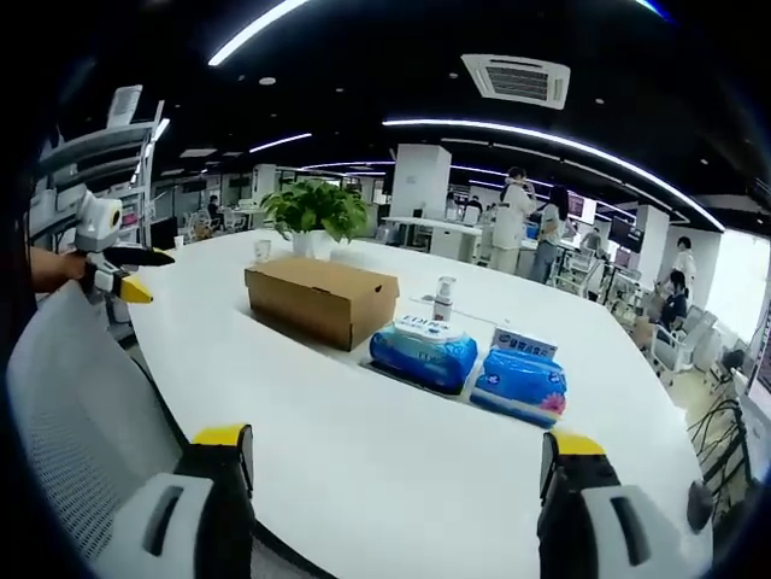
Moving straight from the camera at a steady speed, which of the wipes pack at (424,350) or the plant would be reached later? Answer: the plant
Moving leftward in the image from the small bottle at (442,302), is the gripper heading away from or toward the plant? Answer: toward
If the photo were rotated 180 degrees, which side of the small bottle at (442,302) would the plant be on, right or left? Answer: right
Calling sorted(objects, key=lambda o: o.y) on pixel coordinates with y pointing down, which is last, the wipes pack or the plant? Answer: the wipes pack
